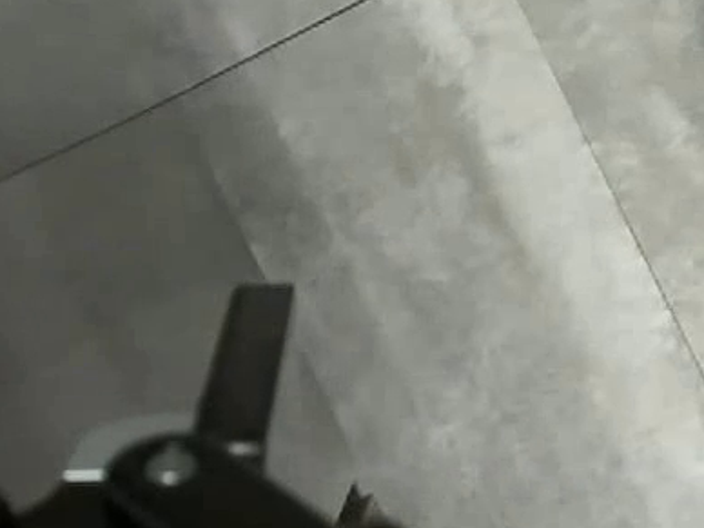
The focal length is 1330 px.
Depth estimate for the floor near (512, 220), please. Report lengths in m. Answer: Approximately 1.004 m.
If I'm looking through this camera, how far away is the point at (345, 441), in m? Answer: Its depth is about 1.031 m.
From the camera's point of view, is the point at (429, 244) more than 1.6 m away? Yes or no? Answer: No.
